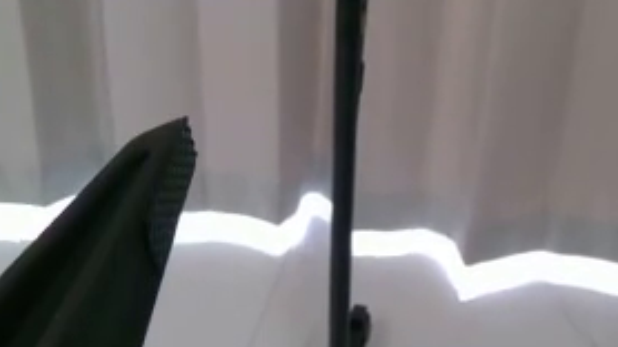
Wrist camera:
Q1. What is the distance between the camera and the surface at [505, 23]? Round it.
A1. Close to 109 centimetres.

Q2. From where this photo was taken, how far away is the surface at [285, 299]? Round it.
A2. The surface at [285, 299] sits about 113 centimetres away.

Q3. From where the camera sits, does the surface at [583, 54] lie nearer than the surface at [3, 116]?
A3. Yes.

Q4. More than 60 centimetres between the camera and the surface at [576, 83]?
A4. Yes.

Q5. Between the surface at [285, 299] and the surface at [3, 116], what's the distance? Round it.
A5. Close to 64 centimetres.

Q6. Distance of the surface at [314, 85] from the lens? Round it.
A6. Depth: 125 centimetres.

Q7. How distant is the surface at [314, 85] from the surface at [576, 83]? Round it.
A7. 44 centimetres or so.

